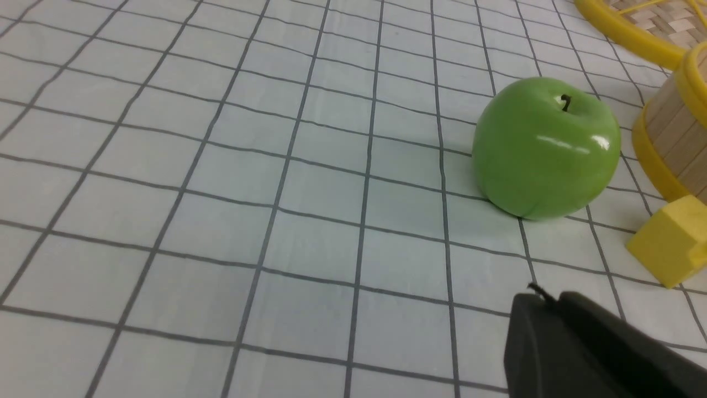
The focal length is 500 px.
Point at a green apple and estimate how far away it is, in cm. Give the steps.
Position in the image: (548, 134)
Opposite edges: (479, 119), (608, 182)
Size in pixels = √((608 − 479)² + (182 − 119)²) = 144 px
True size ≈ 7.8 cm
Depth = focal length × true size / size in pixels = 500 × 7.8 / 144 = 27.1 cm
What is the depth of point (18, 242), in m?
0.224
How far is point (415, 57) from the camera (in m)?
0.408
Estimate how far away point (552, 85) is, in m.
0.279
